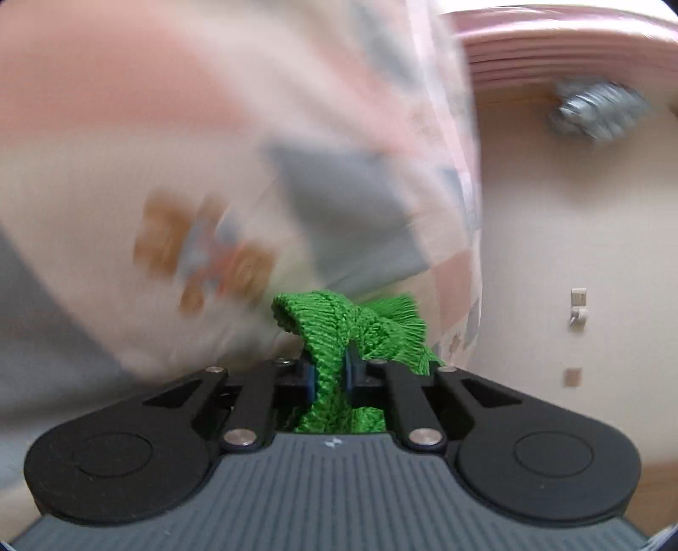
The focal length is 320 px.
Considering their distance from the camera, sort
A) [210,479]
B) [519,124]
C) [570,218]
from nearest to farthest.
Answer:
[210,479]
[570,218]
[519,124]

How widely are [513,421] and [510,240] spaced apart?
1740mm

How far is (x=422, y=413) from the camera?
0.070 m

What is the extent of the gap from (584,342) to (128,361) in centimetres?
175.3

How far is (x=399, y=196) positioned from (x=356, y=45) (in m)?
0.168

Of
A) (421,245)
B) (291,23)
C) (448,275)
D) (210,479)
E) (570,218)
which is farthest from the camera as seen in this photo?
(570,218)

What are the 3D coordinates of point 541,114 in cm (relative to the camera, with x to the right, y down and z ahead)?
(127.7, -95.4, 145.6)

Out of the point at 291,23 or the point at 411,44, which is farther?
the point at 411,44

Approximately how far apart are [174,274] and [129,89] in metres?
0.085

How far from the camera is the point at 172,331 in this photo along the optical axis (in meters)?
0.123

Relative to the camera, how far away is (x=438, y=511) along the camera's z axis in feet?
0.127

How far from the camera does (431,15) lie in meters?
0.564

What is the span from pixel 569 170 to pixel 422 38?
4.779 ft

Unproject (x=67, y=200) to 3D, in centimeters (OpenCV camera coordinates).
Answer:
(-9.6, -2.5, 8.2)

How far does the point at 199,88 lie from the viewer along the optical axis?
126 mm

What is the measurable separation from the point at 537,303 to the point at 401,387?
166.4 cm

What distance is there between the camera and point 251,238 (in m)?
0.160

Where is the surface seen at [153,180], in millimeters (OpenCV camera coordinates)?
(-74, -37, 111)

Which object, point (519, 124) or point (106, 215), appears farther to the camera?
point (519, 124)

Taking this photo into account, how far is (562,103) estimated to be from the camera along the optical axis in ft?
3.766

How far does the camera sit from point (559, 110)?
1202 mm

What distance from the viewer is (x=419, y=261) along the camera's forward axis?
0.325m

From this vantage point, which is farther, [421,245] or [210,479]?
[421,245]
